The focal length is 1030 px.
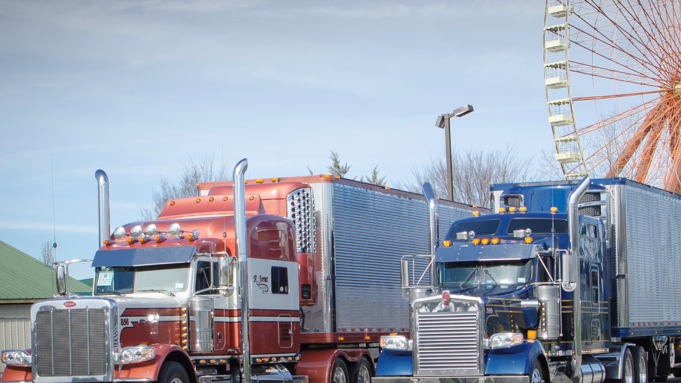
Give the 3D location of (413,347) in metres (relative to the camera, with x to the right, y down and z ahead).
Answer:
(1.12, 2.39, 15.81)

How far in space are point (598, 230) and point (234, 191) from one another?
22.5ft

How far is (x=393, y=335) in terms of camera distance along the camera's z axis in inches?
658

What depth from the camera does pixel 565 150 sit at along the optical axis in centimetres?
4202

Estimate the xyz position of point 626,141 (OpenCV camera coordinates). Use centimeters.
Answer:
(1203, -208, 4270)

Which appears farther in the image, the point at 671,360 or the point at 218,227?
the point at 671,360

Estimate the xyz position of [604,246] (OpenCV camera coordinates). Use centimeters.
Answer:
(492, 103, 1902)

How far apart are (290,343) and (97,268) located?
12.1 feet

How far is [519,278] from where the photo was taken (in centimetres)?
1687

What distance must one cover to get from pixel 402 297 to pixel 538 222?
450 cm

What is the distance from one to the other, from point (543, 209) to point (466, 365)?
5.20 metres

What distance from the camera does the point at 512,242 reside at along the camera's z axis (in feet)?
56.0

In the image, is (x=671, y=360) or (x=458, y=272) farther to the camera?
(x=671, y=360)

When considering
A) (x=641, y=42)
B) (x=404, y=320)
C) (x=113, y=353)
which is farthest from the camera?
(x=641, y=42)

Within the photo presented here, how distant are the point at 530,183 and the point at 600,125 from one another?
22.1 m

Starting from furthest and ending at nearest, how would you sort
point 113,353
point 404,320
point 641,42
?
point 641,42 → point 404,320 → point 113,353

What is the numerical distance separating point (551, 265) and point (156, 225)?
6553 mm

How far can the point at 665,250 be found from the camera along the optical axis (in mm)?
21190

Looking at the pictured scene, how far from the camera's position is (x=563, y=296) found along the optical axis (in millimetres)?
17060

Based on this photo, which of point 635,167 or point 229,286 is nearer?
point 229,286

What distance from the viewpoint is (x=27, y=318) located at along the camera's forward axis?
3351 centimetres

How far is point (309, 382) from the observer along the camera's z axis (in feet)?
61.0

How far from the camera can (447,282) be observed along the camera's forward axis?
17.3 m
